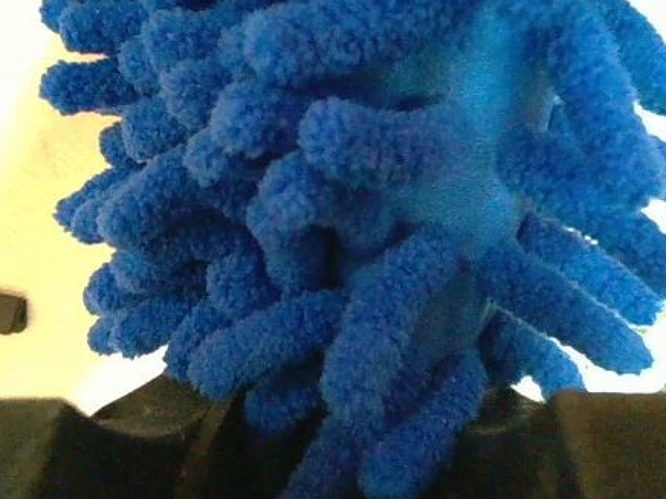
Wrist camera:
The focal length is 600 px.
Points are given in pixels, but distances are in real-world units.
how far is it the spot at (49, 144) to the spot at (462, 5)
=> roughly 277 mm
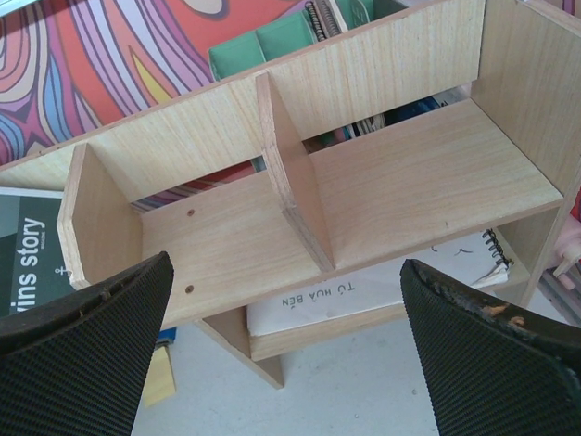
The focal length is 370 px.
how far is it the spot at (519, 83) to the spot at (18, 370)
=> roughly 348 mm
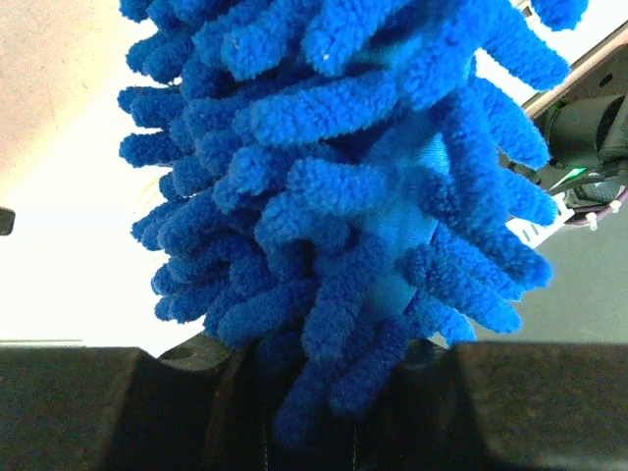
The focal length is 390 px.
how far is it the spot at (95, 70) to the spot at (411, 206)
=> roughly 314 mm
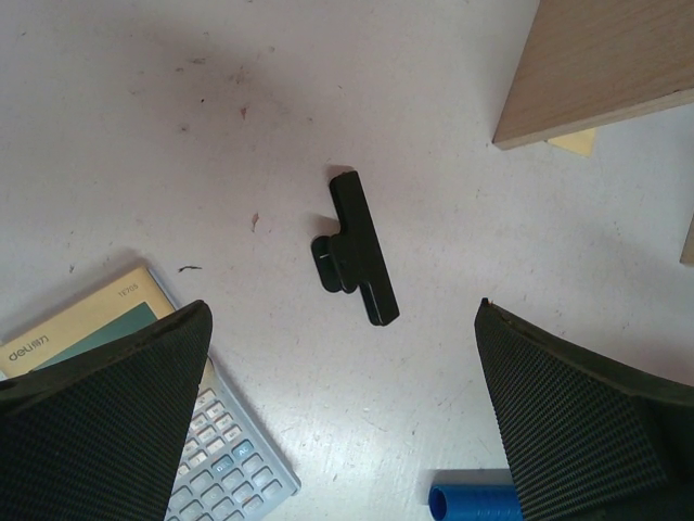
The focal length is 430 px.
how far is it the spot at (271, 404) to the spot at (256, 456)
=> roughly 30 mm
